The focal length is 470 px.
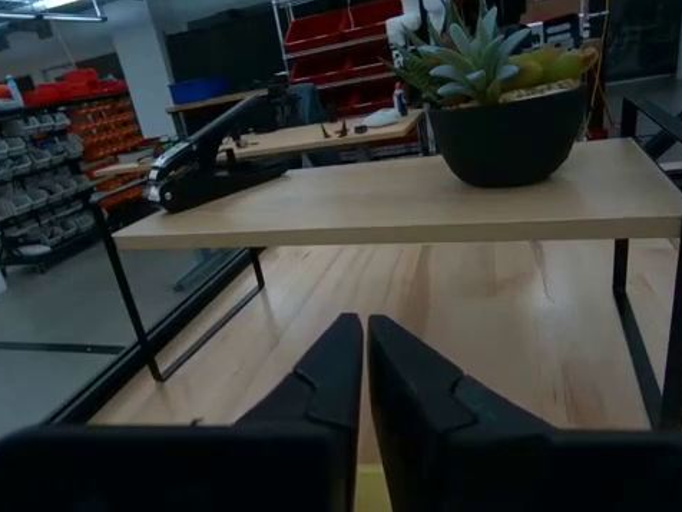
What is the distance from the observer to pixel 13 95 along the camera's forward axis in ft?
11.64

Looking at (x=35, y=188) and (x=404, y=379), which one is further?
(x=35, y=188)

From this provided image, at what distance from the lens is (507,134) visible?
0.952 ft

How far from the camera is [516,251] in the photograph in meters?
0.57

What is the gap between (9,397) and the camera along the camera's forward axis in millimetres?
2020

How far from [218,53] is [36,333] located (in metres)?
3.26

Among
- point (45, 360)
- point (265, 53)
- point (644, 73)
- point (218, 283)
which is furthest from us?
point (265, 53)

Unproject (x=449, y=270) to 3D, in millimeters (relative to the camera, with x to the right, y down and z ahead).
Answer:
(128, 17, 554)

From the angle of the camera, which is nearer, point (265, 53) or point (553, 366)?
point (553, 366)

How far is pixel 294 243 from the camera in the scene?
31.5cm

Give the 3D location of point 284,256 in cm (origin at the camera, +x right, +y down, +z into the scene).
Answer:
(-8.4, 0.0, 68.8)

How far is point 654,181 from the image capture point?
0.922ft

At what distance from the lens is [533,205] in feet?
0.91

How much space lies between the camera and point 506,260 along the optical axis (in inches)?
21.78

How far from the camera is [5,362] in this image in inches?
91.57

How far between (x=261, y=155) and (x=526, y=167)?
2.09m

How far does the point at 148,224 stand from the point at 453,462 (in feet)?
1.28

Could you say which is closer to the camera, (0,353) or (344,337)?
(344,337)

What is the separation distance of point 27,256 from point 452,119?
3.98m

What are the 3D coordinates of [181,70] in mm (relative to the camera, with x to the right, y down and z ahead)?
(-1654, -1911, 4749)

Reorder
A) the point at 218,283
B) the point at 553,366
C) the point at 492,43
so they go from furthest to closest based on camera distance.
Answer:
the point at 218,283
the point at 553,366
the point at 492,43

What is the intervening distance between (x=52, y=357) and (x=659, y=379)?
2626 mm

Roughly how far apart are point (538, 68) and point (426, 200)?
4.09 inches
